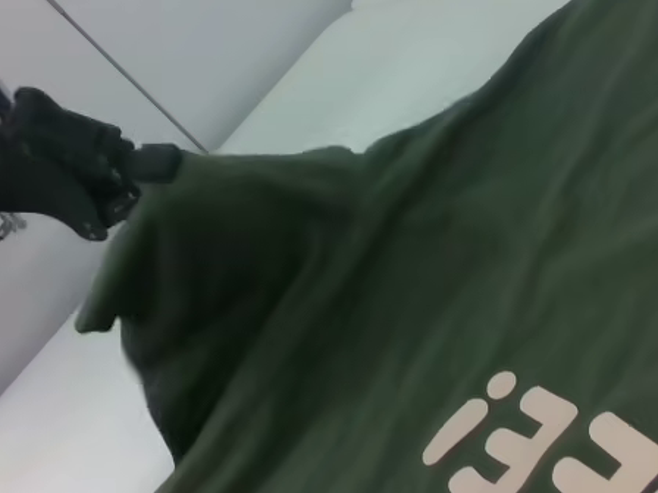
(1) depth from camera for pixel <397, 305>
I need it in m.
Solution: around 0.421m
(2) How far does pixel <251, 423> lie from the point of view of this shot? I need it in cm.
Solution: around 42.8cm
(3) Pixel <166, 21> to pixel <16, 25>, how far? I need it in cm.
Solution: around 13.5cm
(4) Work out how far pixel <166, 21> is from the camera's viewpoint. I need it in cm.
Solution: around 85.8cm
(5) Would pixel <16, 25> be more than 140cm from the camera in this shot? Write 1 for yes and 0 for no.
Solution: 0
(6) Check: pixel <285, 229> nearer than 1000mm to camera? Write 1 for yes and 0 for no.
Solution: 1
